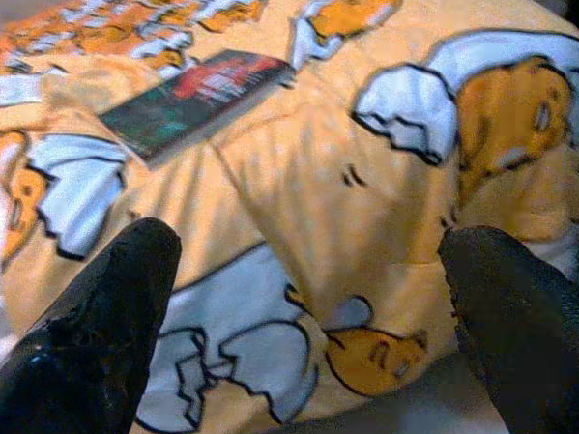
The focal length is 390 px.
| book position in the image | (x=191, y=97) |
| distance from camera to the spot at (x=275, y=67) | 460 mm |
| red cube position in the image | Not in view |
